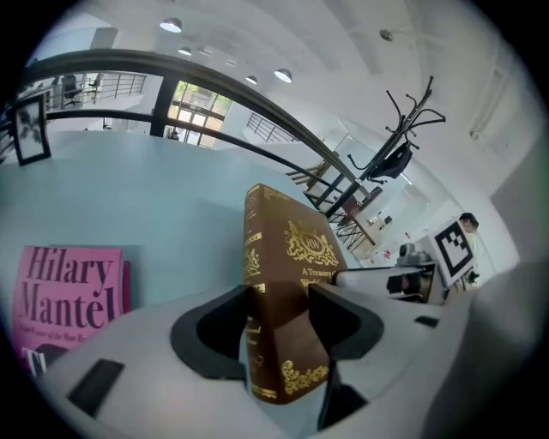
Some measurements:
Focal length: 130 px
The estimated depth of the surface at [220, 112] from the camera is 187 in.
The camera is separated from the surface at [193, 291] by 5 in.
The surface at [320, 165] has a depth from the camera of 118 in.
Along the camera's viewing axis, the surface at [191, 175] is 11 in out.
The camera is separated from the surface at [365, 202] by 84 in.
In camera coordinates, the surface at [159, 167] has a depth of 9 in.
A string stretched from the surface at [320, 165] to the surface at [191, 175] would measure 129 in.
